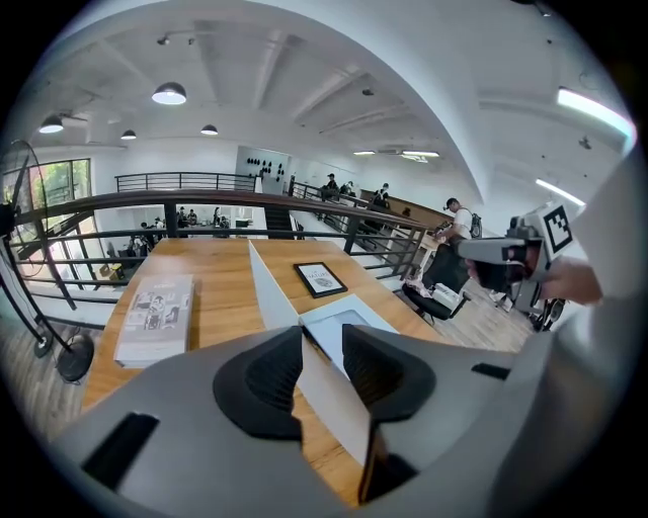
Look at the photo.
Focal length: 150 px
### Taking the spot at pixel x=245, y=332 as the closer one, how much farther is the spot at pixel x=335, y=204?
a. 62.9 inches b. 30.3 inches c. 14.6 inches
b.

